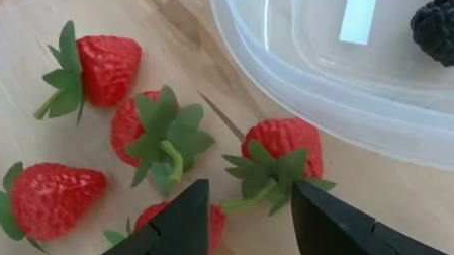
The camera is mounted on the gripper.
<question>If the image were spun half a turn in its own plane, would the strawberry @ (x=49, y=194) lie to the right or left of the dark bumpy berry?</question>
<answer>right</answer>
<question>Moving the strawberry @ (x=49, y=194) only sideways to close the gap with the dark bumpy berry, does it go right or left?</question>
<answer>right</answer>
